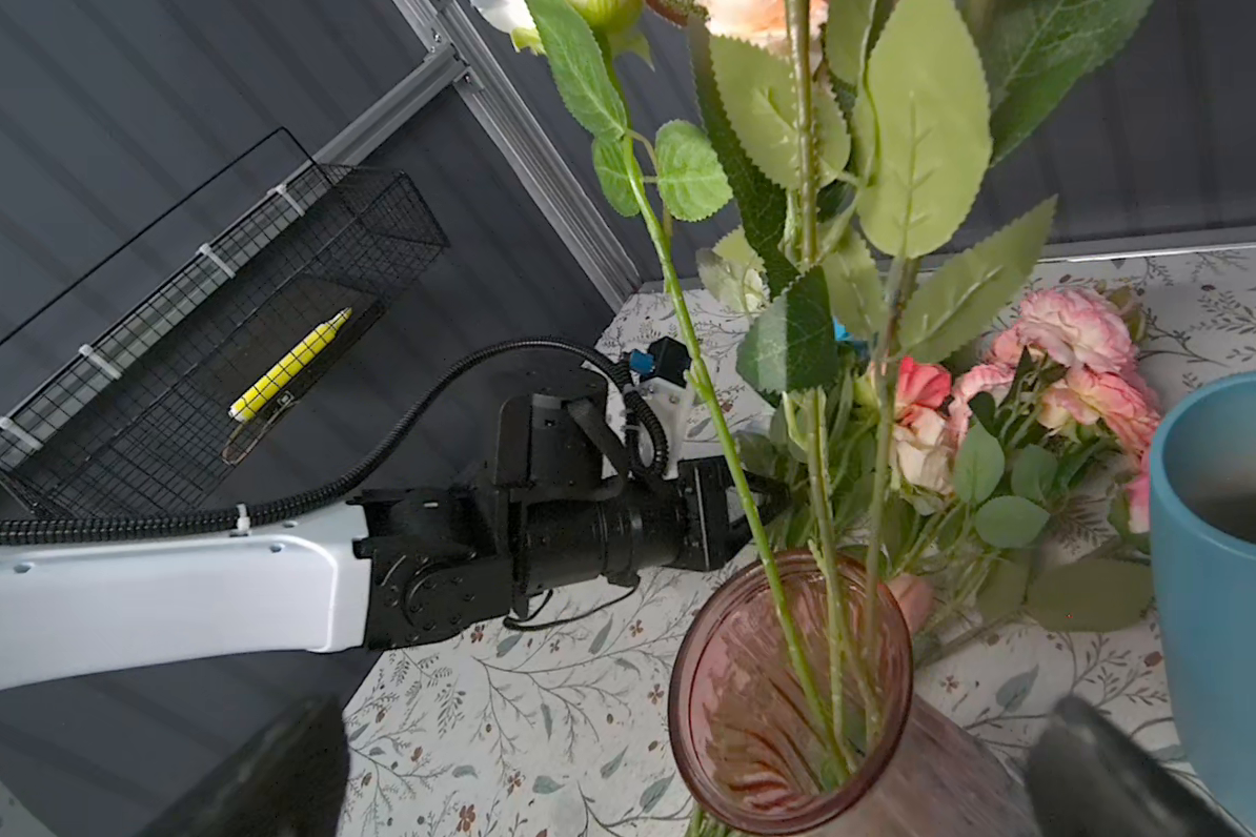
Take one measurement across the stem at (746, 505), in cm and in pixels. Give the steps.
Real size ≈ 22.2 cm
Opposite edges: (625, 143), (821, 727)
Apparent size = √((821 - 625)² + (727 - 143)²) = 616 px
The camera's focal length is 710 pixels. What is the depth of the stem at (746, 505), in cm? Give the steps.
Depth = focal length · real size / apparent size = 710 · 22.2 / 616 = 25.6 cm
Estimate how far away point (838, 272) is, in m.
0.208
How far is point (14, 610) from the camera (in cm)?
28.6
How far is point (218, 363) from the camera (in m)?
0.696
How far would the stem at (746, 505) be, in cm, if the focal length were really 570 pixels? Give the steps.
Depth = focal length · real size / apparent size = 570 · 22.2 / 616 = 20.5 cm
